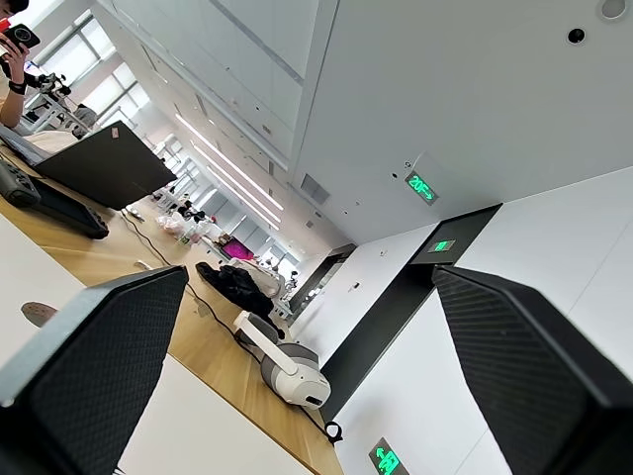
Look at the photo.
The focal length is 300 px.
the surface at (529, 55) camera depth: 1.36 m
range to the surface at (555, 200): 1.72 m
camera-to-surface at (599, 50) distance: 1.17 m
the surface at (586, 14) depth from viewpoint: 1.11 m
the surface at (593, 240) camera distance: 1.29 m
